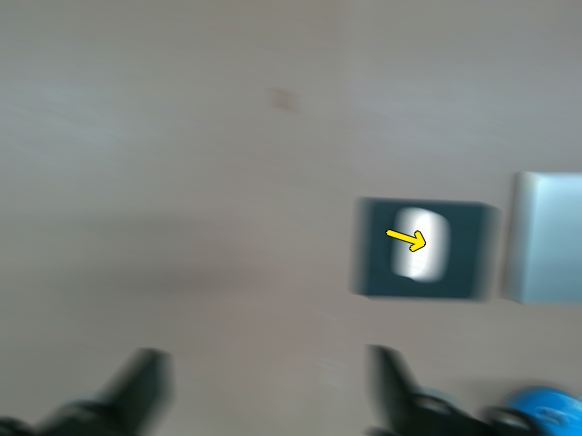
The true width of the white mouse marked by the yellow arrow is 6.1 centimetres.
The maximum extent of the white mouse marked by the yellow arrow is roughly 11.1 centimetres.
